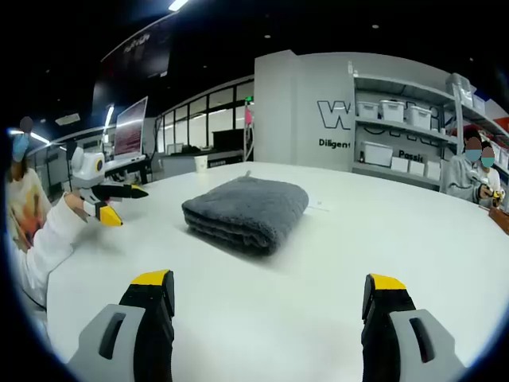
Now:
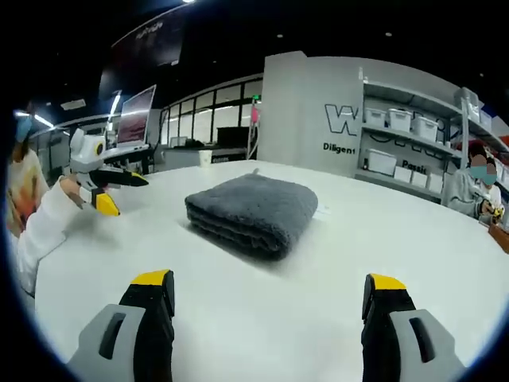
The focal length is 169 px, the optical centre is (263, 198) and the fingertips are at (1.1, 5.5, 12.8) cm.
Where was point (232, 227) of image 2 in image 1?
[225, 227]
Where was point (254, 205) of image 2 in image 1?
[243, 206]
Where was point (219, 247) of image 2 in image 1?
[216, 247]
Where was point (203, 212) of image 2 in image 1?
[199, 215]
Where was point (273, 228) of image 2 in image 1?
[260, 226]
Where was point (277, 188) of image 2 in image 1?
[266, 188]
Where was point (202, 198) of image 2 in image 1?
[197, 203]
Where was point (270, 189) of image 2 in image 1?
[260, 190]
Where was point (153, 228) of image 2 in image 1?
[153, 235]
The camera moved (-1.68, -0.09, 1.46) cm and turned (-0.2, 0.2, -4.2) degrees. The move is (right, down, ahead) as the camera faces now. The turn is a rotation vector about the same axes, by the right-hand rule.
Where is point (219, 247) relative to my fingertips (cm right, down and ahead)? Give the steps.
Same point in image 1: (216, 247)
Lens distortion: small
Corrected for the turn = (216, 247) rotated by (0.2, -0.2, 4.2) degrees = (212, 243)
Disparity in x = 212 - 219 = -7 px, too small to triangulate
Estimated depth ≈ 23.1 cm
Right of the camera ≈ -6.3 cm
Down from the camera ≈ 7.1 cm
From the fingertips = (right, down, depth) - fingertips = (-6.3, 7.1, 23.1) - (1.1, 5.5, 12.8) = (-7.4, 1.6, 10.3) cm
Would the fingertips close on that exact spot? no
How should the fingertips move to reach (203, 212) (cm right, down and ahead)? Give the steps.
Same point in image 1: (199, 215)
Lens distortion: small
Corrected for the turn = (199, 215) rotated by (0.2, -0.2, 4.2) degrees = (197, 210)
Disparity in x = 197 - 203 = -6 px, too small to triangulate
Estimated depth ≈ 23.4 cm
Right of the camera ≈ -8.7 cm
Down from the camera ≈ 2.0 cm
From the fingertips = (right, down, depth) - fingertips = (-8.7, 2.0, 23.4) - (1.1, 5.5, 12.8) = (-9.8, -3.5, 10.6) cm
Would the fingertips close on that exact spot? no
